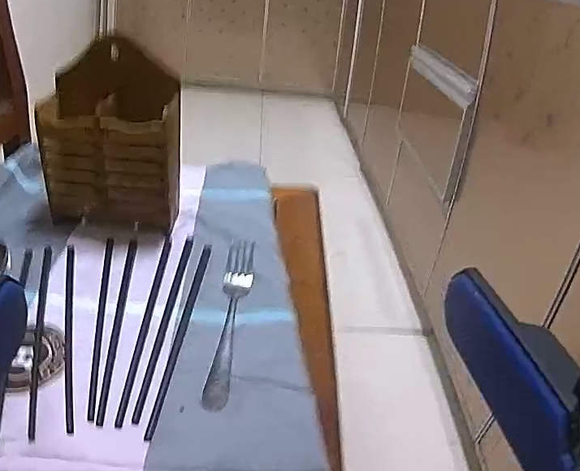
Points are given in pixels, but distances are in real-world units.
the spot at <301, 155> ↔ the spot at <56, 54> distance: 1.0 meters
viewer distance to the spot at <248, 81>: 2.4 meters
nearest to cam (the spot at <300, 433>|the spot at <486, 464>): the spot at <300, 433>
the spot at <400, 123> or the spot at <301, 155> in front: the spot at <400, 123>
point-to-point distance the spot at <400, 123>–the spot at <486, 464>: 0.9 meters
